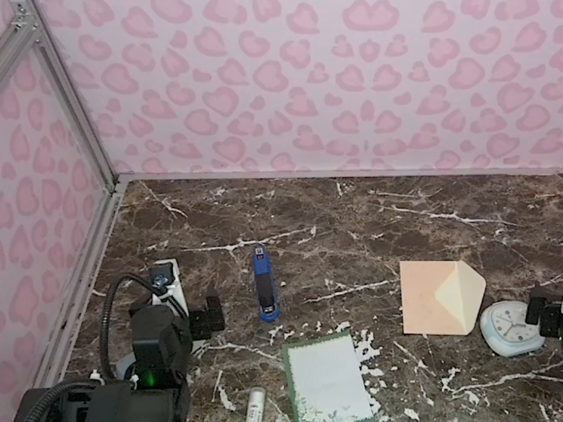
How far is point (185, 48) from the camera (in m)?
1.027
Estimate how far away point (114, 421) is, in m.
0.479
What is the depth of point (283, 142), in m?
1.201
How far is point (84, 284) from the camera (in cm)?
108.8
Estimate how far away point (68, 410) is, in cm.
51.6
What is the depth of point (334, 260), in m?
1.086
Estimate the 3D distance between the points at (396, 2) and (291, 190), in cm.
45.4
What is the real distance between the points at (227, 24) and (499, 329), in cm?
73.6
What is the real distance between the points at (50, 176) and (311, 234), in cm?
52.4
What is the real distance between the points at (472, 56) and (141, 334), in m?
0.772
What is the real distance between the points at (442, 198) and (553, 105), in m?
0.299
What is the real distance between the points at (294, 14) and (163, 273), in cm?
52.2
